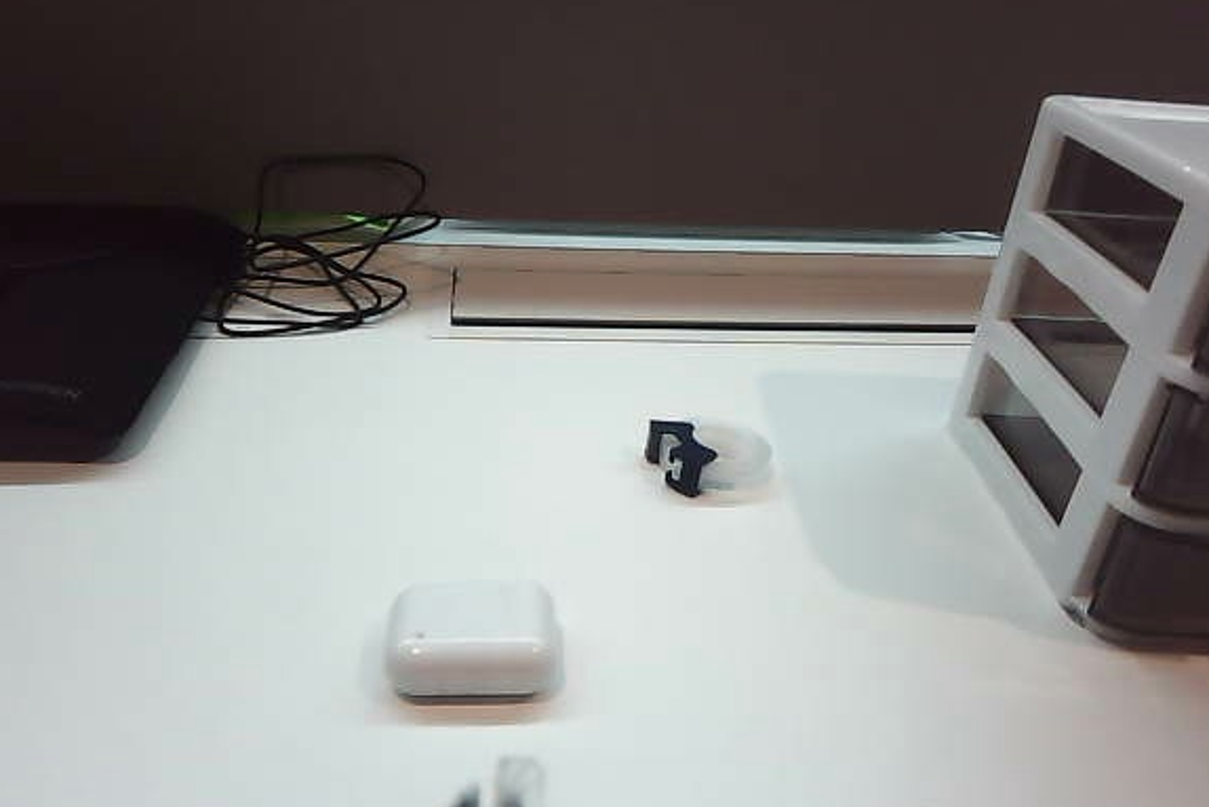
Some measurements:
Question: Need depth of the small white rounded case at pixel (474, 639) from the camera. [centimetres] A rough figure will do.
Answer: About 30 cm from the camera.

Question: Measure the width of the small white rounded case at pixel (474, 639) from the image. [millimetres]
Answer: Just about 39 mm.

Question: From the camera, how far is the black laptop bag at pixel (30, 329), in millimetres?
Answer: The depth is 465 mm.

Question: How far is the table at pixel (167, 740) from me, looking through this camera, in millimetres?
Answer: 285 mm, roughly.

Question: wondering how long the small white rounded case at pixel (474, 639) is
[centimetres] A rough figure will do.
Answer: Estimated 6 cm.

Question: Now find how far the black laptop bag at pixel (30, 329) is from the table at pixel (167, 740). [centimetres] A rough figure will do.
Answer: About 27 cm.

